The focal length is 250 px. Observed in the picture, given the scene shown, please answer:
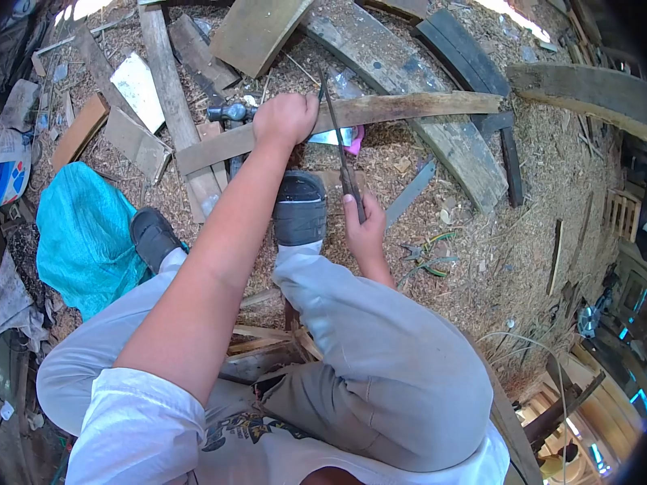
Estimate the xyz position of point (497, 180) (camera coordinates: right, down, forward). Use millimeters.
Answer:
(435, -156, 495)

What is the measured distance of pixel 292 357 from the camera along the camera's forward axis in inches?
18.70

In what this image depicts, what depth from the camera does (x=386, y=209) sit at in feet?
1.888

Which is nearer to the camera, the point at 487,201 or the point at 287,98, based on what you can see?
the point at 287,98

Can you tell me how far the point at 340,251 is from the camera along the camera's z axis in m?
0.608

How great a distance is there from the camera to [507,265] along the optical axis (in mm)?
658

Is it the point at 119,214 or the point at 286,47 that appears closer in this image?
the point at 286,47

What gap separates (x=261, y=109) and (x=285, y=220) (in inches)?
8.38

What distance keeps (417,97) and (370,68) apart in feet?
0.339

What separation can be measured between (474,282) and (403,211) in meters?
0.348

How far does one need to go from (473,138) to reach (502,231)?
0.336 meters

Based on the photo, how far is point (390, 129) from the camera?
1.587 feet

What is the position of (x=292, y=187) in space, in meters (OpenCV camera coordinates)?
(-0.058, -0.103, 0.455)

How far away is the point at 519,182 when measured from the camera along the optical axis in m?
0.512

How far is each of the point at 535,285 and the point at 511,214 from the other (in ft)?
1.251

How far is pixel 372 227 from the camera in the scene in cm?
41.3

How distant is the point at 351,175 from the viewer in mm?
408

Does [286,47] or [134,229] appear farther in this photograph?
[134,229]

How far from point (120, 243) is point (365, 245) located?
54.9 cm

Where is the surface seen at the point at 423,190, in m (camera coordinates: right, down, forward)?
(0.242, -0.125, 0.559)

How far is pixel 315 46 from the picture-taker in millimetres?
379
